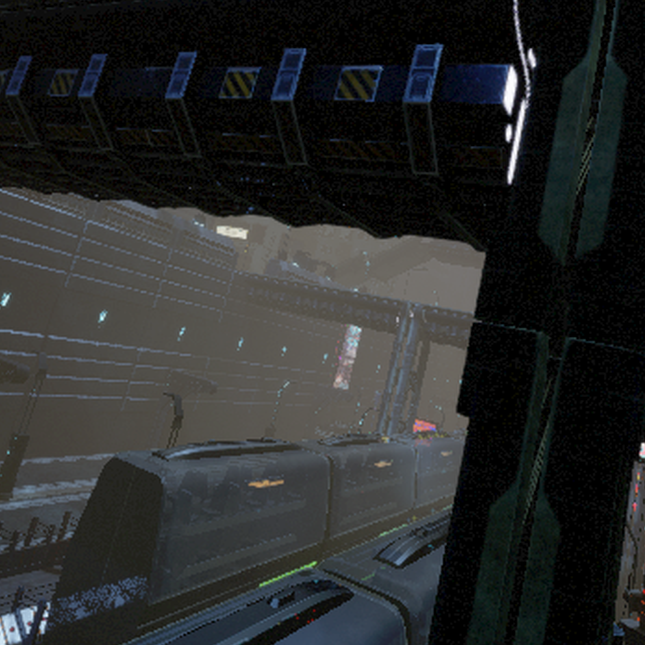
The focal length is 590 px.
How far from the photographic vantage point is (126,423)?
37.3 metres

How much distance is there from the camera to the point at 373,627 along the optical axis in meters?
10.8

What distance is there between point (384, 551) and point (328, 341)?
1661 inches

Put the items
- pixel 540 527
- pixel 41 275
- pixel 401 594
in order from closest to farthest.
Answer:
pixel 540 527, pixel 401 594, pixel 41 275

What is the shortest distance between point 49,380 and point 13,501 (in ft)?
23.5

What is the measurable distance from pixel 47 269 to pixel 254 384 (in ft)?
64.1

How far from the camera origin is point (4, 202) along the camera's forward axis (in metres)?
27.8

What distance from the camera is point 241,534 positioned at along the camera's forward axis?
22.3 meters

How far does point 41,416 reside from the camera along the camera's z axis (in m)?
32.5

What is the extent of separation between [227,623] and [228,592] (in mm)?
10162

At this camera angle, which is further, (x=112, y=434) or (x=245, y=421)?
(x=245, y=421)

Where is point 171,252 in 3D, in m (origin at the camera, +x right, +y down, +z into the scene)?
(-8.90, -4.45, 36.70)

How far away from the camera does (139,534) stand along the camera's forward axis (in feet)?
50.1

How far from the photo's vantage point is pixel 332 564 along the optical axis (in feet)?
74.9

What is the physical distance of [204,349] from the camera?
136 ft

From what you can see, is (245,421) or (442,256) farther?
(442,256)

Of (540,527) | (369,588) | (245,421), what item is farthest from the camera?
(245,421)

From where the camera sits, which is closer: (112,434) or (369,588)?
(369,588)

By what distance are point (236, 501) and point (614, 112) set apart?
53.1ft

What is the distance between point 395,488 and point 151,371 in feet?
54.7

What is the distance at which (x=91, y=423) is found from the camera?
35175 mm

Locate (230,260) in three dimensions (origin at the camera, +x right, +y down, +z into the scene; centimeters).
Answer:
(-616, -458, 4192)

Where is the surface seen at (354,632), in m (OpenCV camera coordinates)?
(0.64, 5.06, 10.96)
